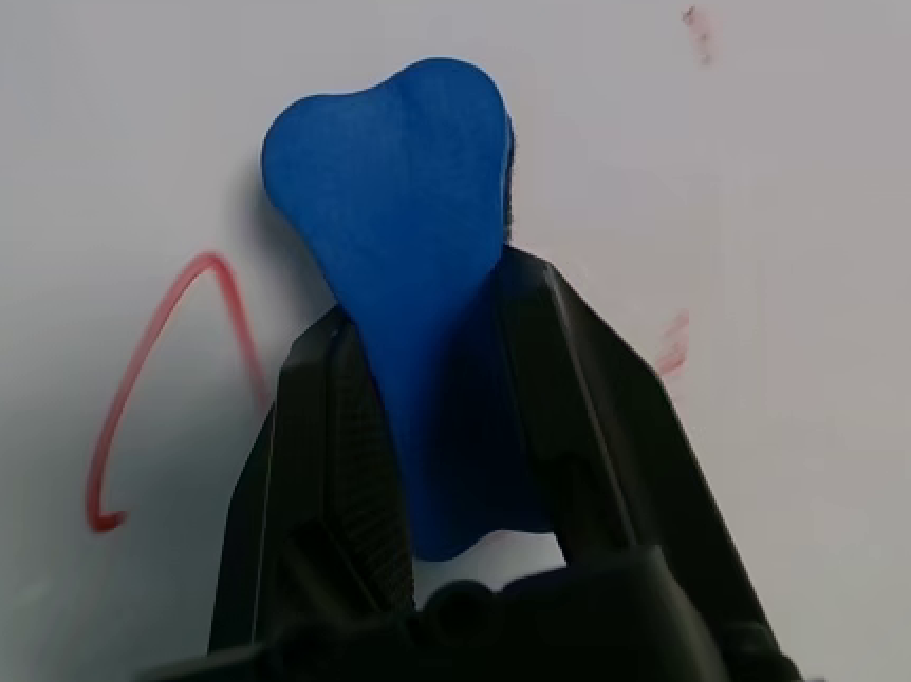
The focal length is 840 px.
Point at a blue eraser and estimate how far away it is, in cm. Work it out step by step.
Location: (387, 176)
Opposite edges: (366, 90), (507, 526)
Apparent span = √((507 - 366)² + (526 - 90)²) = 458 px
Real span ≈ 7.1 cm
Depth = focal length · real span / apparent span = 840 · 7.1 / 458 = 13.0 cm
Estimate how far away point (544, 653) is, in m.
0.062
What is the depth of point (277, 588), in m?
0.082
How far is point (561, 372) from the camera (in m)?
0.093
